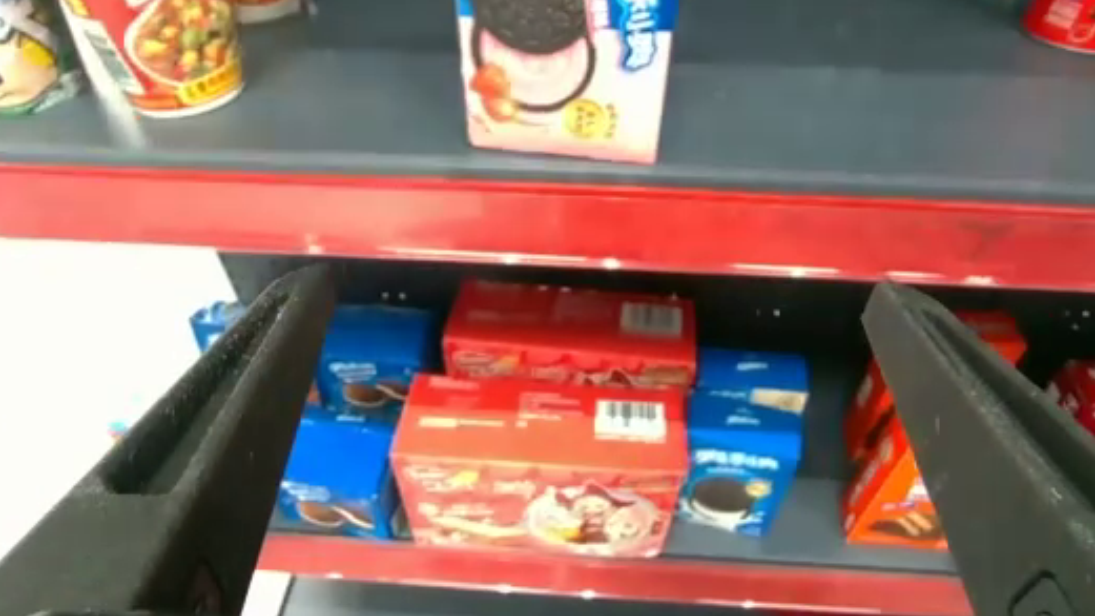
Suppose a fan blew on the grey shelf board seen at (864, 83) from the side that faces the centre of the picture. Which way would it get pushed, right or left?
Right.
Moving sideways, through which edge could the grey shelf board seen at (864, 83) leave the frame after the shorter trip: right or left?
Right.
